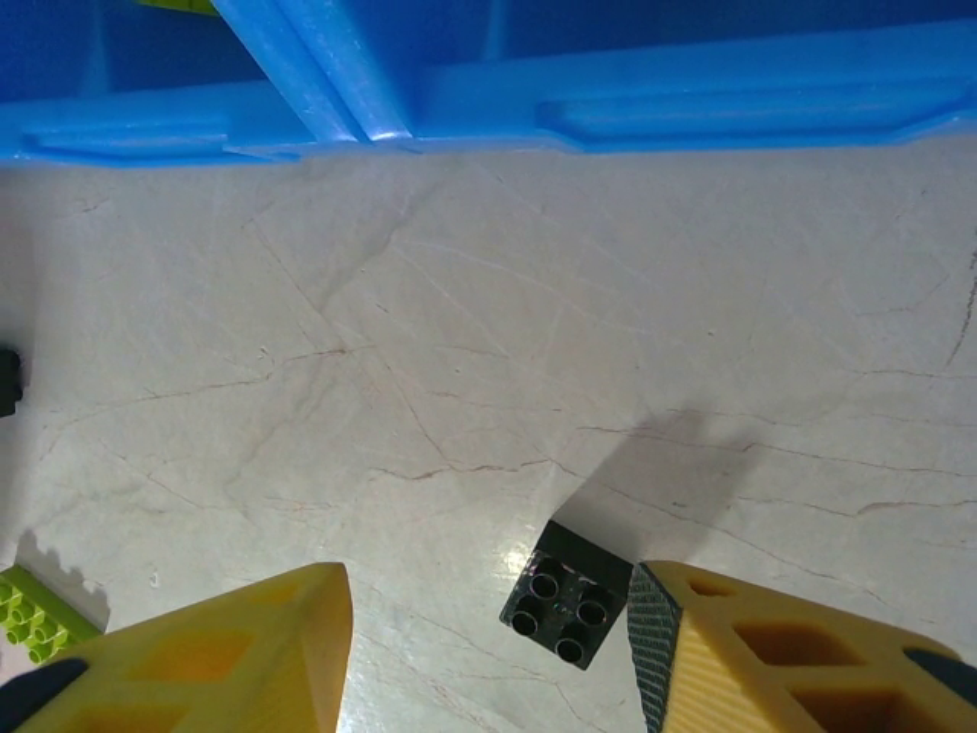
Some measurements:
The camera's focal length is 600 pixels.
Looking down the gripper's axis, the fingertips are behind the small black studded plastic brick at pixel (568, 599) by 66 millimeters.
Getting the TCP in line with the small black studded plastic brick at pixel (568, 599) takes 25 millimeters to the right and 73 millimeters down.
